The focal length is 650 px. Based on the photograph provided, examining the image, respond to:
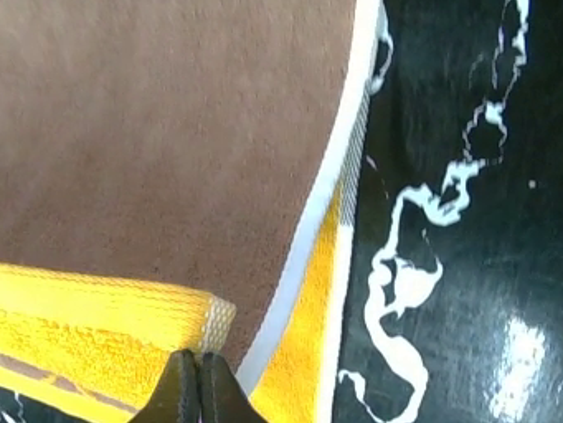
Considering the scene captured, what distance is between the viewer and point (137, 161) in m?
0.243

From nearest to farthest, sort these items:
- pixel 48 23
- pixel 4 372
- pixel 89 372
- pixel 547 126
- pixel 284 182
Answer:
pixel 89 372
pixel 547 126
pixel 284 182
pixel 48 23
pixel 4 372

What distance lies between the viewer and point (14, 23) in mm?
259

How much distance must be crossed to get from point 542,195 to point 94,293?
0.135 metres

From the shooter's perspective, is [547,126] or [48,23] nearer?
[547,126]

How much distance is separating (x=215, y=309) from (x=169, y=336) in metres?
0.013

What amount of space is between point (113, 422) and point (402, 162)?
17.7 centimetres

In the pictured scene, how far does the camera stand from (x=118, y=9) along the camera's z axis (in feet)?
0.781

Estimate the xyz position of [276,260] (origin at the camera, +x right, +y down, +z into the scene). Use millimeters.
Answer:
(-2, 17, 217)

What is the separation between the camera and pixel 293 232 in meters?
0.221

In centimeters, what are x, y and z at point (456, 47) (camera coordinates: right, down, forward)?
(5.1, -4.8, 20.6)

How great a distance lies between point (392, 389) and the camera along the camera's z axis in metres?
0.234

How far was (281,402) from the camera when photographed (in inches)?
9.84

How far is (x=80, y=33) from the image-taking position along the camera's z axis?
247mm

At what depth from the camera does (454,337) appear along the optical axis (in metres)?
0.222

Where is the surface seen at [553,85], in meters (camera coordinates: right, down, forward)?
(0.077, -0.035, 0.198)

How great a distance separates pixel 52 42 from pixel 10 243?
81 millimetres

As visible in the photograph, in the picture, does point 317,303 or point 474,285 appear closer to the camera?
point 474,285

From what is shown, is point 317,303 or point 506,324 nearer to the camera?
point 506,324

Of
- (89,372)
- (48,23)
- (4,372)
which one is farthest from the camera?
(4,372)

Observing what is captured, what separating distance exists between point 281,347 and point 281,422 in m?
0.032

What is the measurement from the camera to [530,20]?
0.648 feet

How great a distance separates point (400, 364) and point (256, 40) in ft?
0.399
